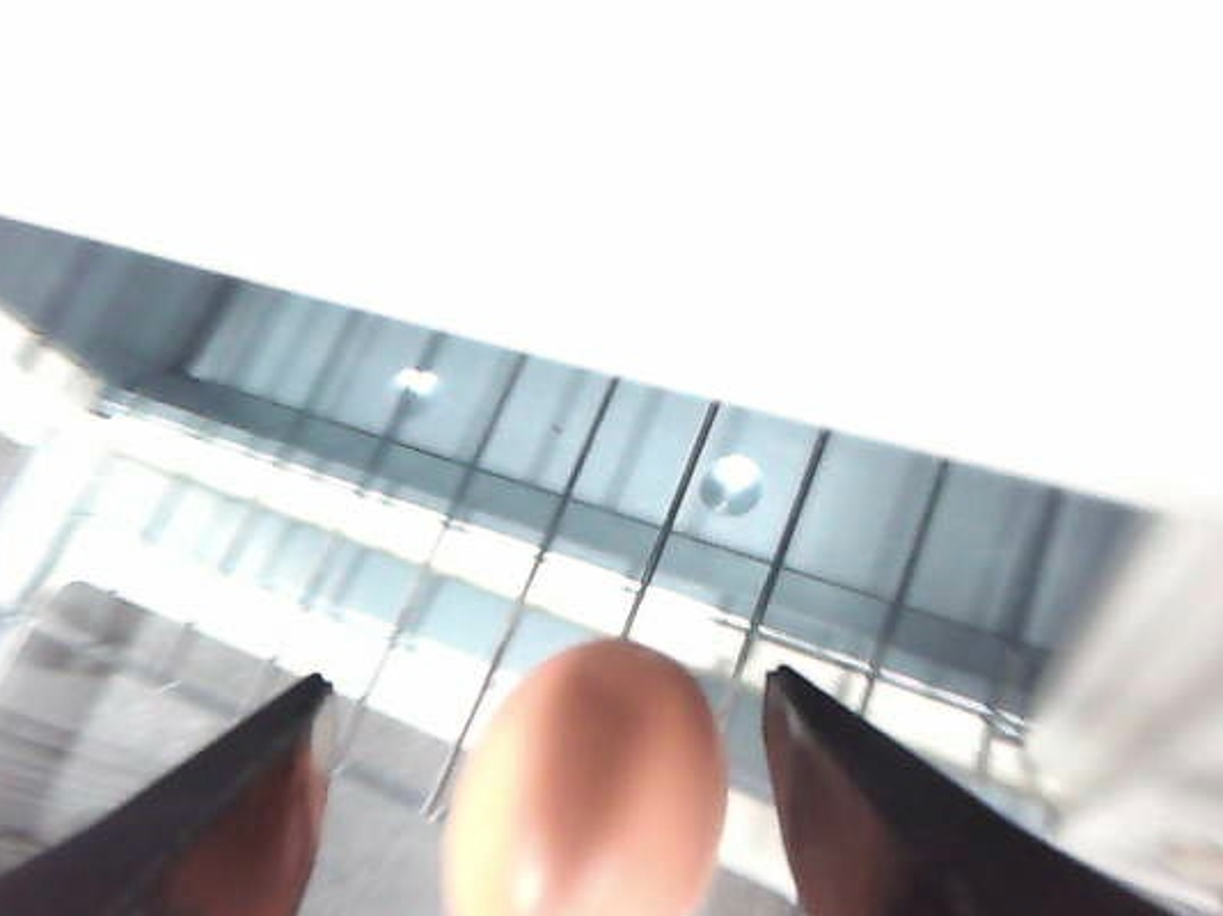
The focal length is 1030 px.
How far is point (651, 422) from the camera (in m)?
0.276
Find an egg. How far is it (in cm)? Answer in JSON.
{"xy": [582, 830], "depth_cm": 14.6}
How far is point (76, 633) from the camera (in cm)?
32.6
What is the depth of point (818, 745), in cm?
10.0
